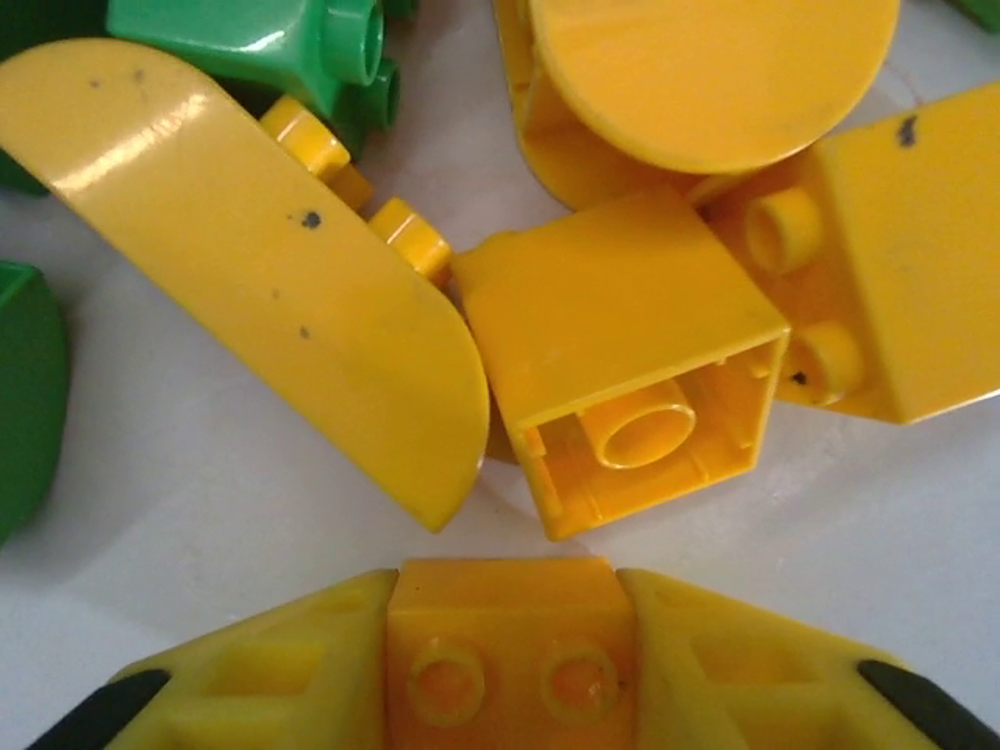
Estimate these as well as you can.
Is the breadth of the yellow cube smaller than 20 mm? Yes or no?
no

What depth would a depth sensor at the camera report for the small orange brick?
75 mm

